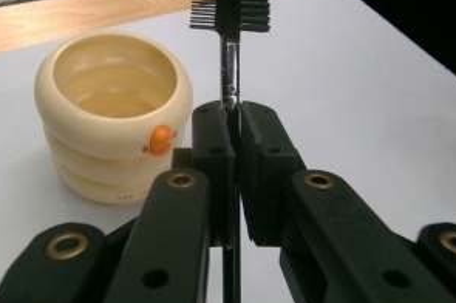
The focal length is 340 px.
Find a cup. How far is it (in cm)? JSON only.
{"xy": [115, 124], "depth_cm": 19.7}
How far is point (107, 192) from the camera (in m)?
0.25
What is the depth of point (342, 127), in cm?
38.5
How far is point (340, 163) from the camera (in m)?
0.35
